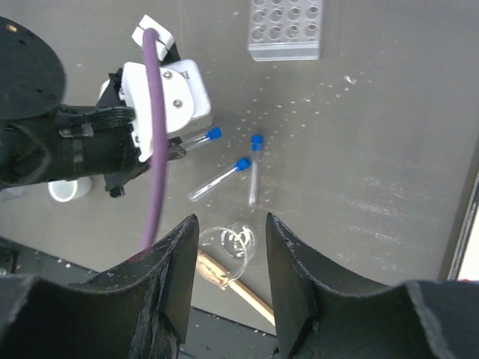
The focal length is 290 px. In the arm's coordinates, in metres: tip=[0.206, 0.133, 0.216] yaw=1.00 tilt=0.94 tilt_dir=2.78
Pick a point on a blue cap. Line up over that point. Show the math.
Blue cap: at (243, 164)
Where the gripper would land: (281, 205)
Offset right in the image ~ -0.044 m
Offset up in the image ~ 0.049 m
Image right, in the arm's axes = (cos(yaw), sin(yaw)) = (cos(1.00), sin(1.00)) = (0.540, 0.841)
Image up, in the arm's axes = (-sin(yaw), cos(yaw)) = (-0.841, 0.540)
Move = offset right * image right + offset up * image up = -0.044 * (0.540, 0.841) + 0.049 * (-0.841, 0.540) = (-0.065, -0.011) m
Target = tip + move = (0.206, 0.133) + (-0.065, -0.011) = (0.141, 0.122) m
Distance to move = sqrt((-0.065)**2 + (-0.011)**2) = 0.066 m
Lined up already (within 0.02 m)? 0.066 >= 0.02, so no
